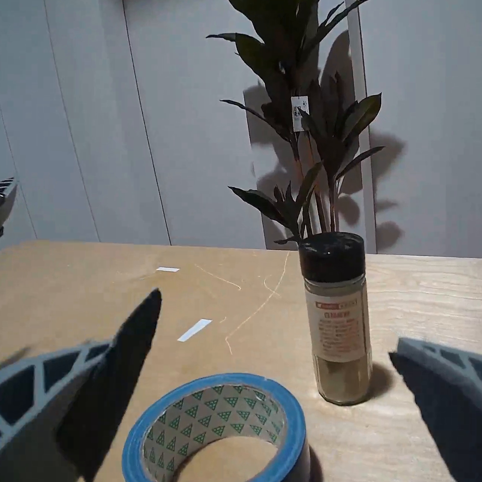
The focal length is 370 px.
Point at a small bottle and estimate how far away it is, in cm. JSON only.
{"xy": [332, 257], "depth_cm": 21.7}
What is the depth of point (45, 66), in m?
1.934
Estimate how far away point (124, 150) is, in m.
2.021
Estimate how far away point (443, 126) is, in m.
1.461
